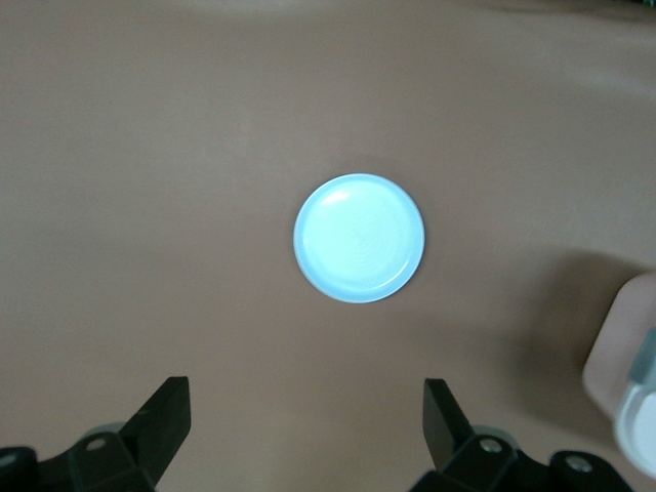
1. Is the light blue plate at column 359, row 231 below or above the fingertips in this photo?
In the photo, the light blue plate at column 359, row 231 is above the fingertips.
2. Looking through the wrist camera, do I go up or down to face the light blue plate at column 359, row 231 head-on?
It has to go up to point at the light blue plate.
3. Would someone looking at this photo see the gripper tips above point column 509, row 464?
Yes.
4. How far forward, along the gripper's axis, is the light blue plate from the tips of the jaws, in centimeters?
The light blue plate: 42.4 centimeters.
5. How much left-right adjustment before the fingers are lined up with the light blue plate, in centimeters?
That's 5.0 centimeters to the right.
